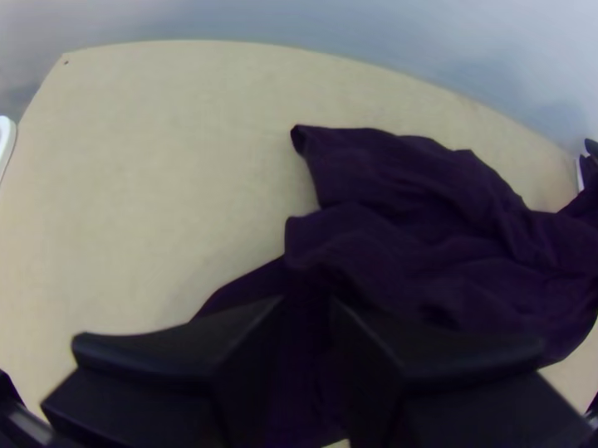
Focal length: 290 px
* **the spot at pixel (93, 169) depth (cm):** 20
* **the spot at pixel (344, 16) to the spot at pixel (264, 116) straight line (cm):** 27
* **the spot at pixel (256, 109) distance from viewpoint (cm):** 26
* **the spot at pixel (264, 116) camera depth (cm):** 26
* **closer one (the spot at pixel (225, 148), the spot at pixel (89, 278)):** spot at pixel (89, 278)
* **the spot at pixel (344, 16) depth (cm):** 36
